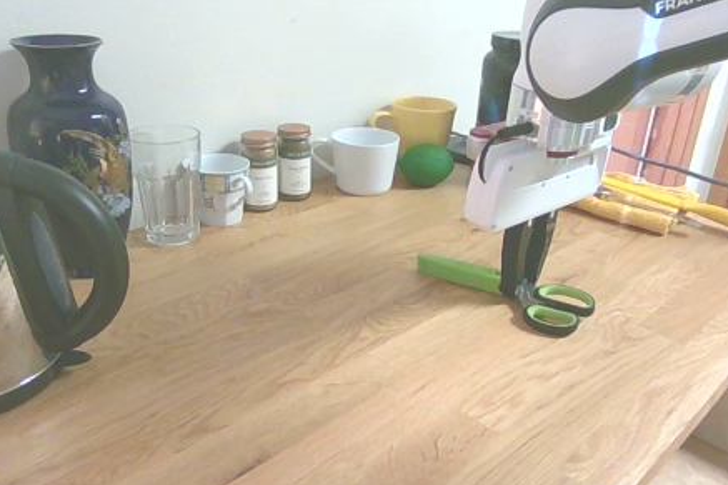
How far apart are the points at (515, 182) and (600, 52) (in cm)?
17.8
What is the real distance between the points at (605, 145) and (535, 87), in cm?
22.4
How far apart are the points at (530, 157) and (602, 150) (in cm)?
13.2
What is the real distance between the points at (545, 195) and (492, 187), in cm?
8.8
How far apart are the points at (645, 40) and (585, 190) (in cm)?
28.9
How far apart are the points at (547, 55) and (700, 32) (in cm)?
10.2
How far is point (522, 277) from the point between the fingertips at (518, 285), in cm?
2.7
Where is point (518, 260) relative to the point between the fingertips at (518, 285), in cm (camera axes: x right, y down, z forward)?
-0.9, -2.9, -3.7
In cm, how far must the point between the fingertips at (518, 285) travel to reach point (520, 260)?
4.9
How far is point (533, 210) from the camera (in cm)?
64.0
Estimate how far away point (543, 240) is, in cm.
69.1
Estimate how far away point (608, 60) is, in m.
0.442
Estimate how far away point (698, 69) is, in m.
0.498
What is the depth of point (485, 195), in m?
0.591
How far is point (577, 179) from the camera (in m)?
0.676
